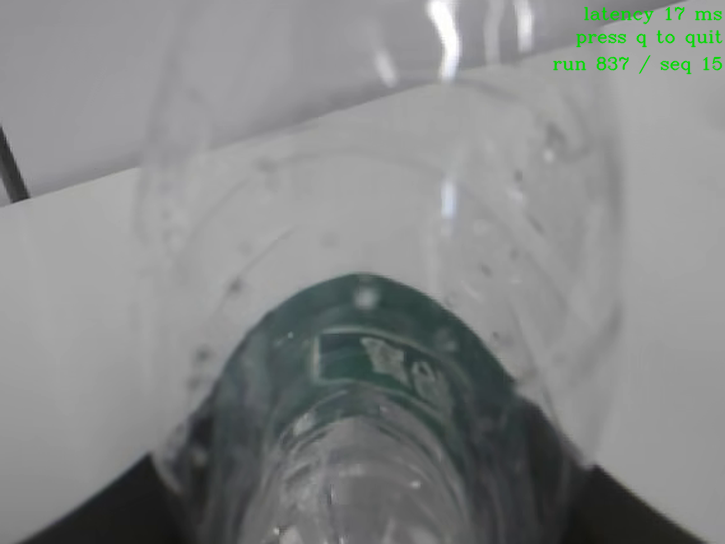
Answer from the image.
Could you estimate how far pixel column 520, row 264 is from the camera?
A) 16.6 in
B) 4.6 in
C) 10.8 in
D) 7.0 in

C

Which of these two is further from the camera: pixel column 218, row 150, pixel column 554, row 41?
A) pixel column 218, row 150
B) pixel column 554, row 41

B

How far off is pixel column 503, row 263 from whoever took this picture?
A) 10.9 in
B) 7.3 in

A

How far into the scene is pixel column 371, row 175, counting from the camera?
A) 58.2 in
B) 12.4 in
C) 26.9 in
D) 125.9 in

B

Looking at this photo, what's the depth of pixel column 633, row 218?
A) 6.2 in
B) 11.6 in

B

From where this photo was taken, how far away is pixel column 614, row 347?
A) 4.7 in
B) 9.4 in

B

